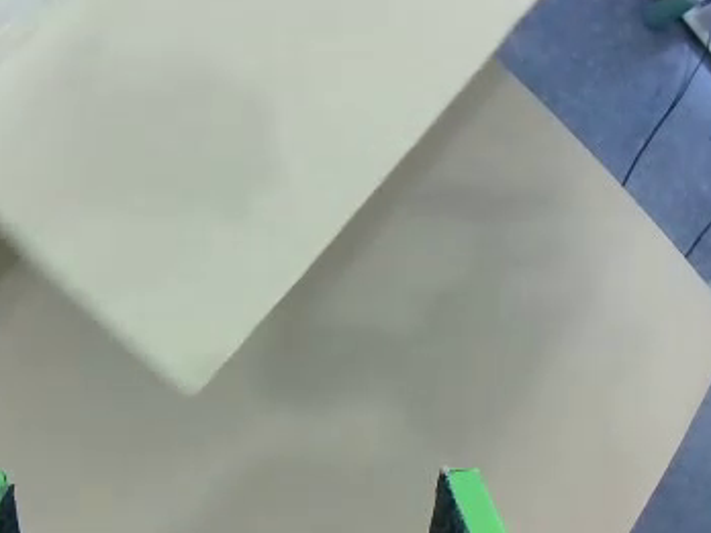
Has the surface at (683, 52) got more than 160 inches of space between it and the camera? no
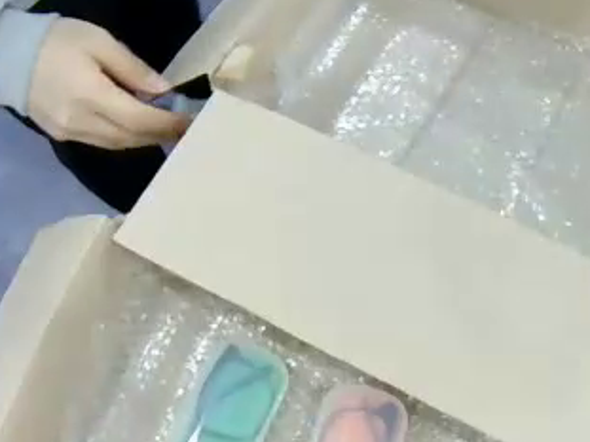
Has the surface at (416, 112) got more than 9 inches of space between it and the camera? yes
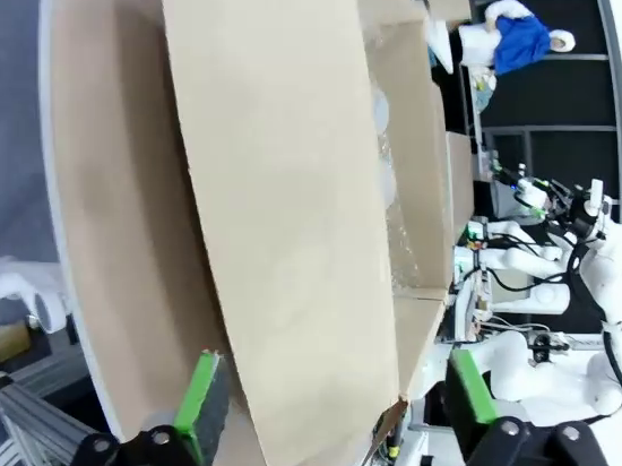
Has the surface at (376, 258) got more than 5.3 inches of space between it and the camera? yes
